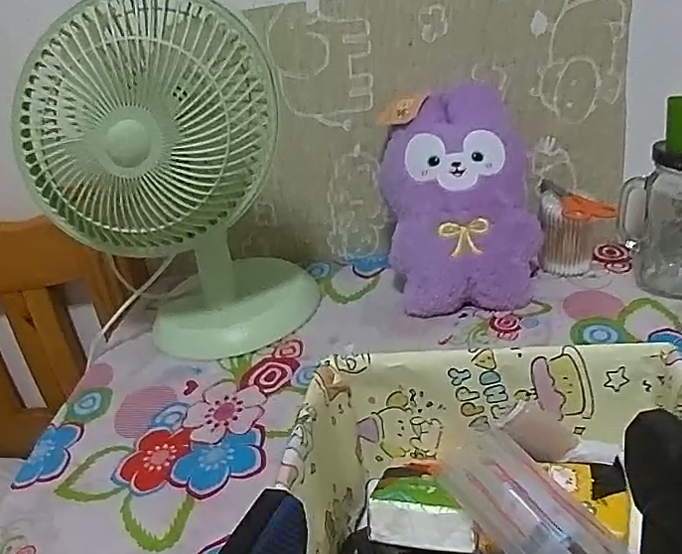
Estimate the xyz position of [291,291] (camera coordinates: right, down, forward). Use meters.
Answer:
(-0.049, 0.013, 0.594)

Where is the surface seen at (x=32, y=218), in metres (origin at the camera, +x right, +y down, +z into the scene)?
(-0.397, -0.079, 0.702)

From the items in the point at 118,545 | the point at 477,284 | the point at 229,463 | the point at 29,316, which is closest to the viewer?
the point at 118,545

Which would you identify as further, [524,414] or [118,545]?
[118,545]

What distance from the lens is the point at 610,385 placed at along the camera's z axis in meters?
0.300

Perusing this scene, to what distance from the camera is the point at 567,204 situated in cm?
53.8

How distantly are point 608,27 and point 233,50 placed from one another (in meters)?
0.374

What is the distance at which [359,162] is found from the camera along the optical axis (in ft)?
2.103

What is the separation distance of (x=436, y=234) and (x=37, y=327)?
552 millimetres

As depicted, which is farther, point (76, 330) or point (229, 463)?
point (76, 330)

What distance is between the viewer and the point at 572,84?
572 mm

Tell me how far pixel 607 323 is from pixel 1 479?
0.628m

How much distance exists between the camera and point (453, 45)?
57.5 centimetres

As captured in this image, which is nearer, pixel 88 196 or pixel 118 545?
pixel 118 545

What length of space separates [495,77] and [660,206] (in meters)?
0.212

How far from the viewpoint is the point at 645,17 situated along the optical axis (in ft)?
1.730

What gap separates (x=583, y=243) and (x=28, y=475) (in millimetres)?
546

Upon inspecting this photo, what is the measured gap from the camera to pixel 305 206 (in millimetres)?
671

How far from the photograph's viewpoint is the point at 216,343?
1.782 ft

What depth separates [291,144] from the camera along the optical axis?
2.111ft

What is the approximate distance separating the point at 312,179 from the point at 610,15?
0.353 meters

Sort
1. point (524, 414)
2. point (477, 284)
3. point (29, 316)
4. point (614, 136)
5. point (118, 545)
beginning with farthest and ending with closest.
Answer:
1. point (29, 316)
2. point (614, 136)
3. point (477, 284)
4. point (118, 545)
5. point (524, 414)

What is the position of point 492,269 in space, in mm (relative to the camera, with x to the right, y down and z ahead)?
(131, -7, 519)
